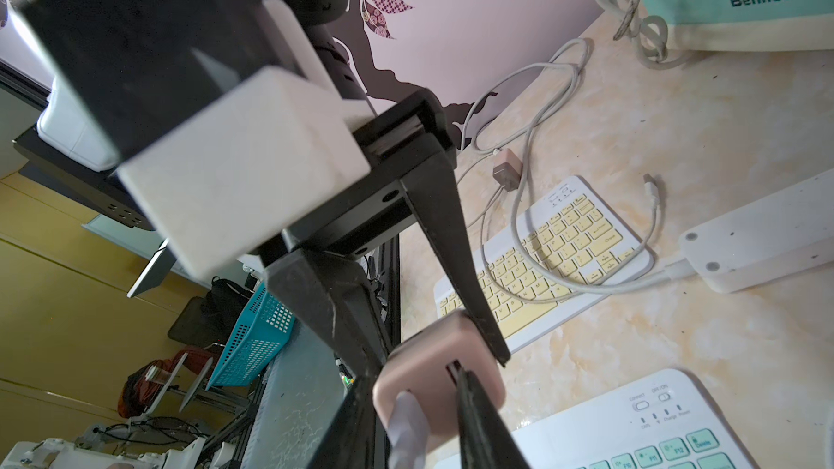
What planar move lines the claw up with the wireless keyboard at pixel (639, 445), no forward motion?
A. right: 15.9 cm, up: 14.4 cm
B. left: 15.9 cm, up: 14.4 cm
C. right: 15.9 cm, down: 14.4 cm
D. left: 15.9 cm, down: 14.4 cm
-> C
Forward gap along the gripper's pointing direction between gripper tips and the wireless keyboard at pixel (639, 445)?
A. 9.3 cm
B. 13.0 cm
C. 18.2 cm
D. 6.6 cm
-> D
